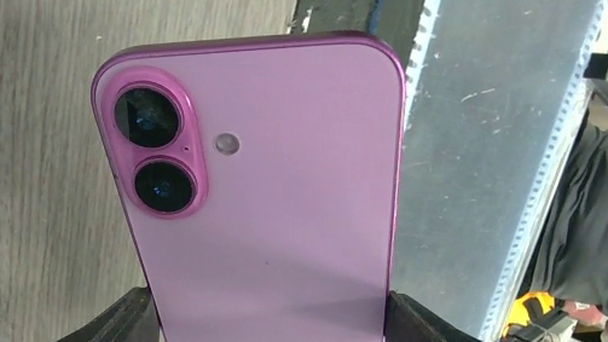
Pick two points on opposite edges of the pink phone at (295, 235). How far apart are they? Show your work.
Actual size ≈ 6.8 cm
Edge pixels: (135, 243), (391, 231)
Apparent size = √((391 - 135)² + (243 - 231)²) = 256 px
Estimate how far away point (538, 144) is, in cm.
55.0
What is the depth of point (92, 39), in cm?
16.8
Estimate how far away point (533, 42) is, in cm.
44.1
